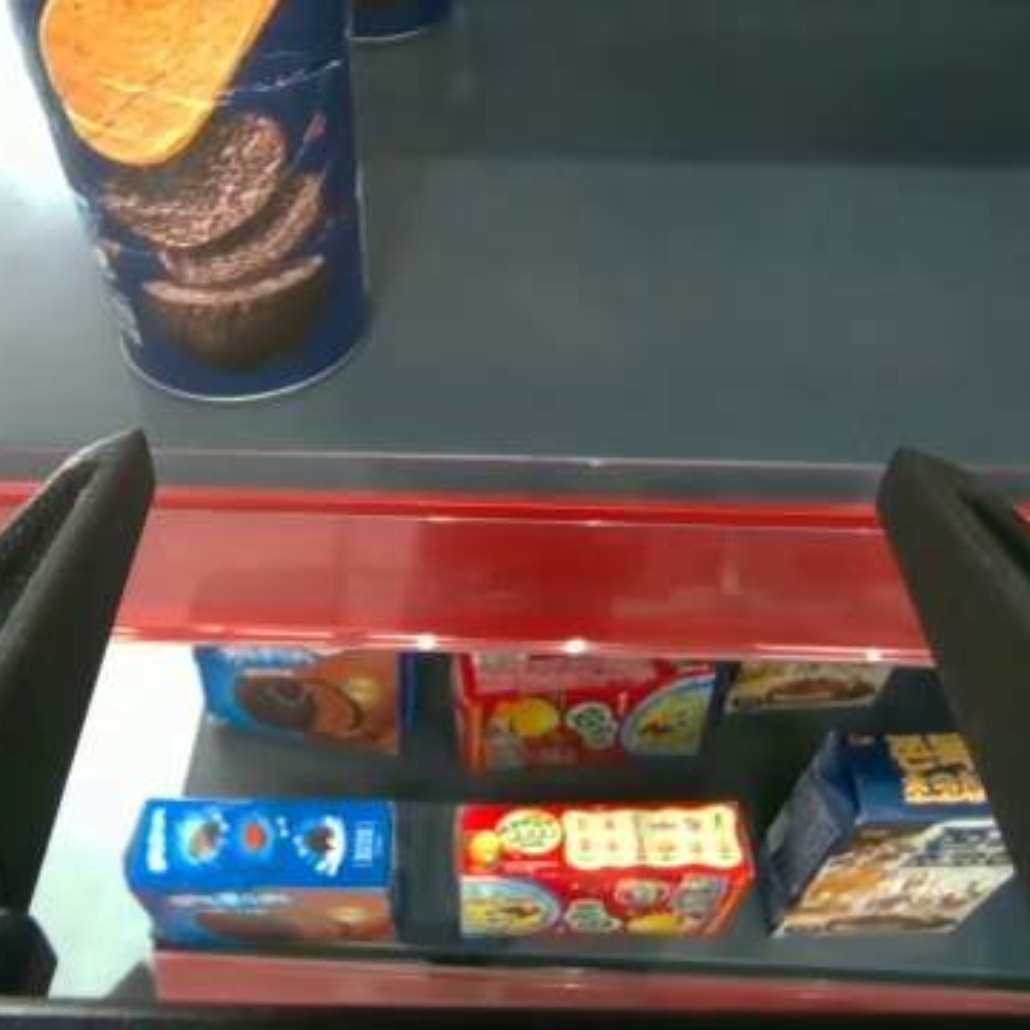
How much does the snack box at column 590, row 871 measure along its longest side? No need to be exact. Tell me briefly. Answer: Roughly 14 centimetres.
How far from the camera would you say the snack box at column 590, row 871 is? No need to be exact. Answer in a sentence. Answer: It's about 46 centimetres away.
